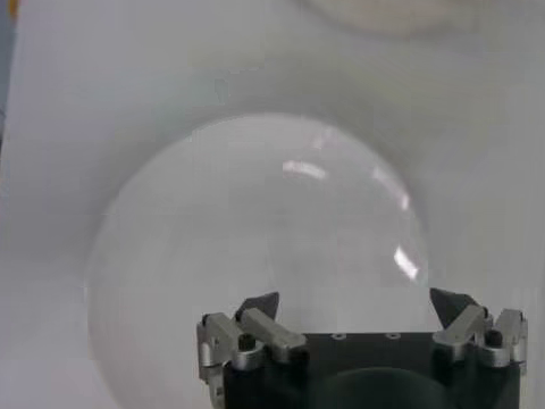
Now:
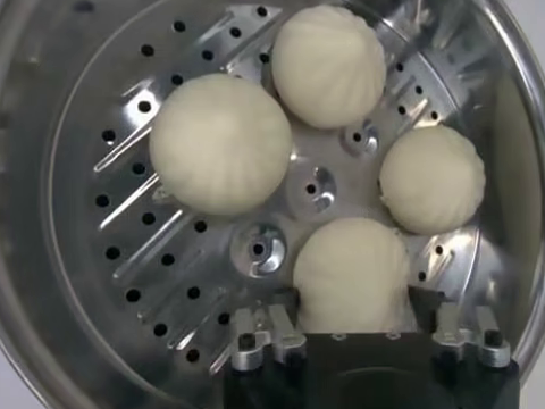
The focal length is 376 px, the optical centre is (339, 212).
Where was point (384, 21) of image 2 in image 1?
out of view
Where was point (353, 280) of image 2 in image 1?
out of view
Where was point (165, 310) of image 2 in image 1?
out of view
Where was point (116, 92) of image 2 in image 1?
out of view
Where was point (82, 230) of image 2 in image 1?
out of view
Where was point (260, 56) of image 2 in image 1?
out of view
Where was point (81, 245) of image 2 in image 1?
out of view
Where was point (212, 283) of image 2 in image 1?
out of view
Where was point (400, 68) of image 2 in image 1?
out of view
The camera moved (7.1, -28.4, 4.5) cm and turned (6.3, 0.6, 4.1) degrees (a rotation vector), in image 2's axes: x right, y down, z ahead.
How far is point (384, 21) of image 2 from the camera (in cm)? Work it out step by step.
Match in image 1: out of view, so can't triangulate
Estimated depth ≈ 27.1 cm
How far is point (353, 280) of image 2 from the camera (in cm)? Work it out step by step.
Match in image 1: out of view, so can't triangulate
Estimated depth ≈ 22.3 cm
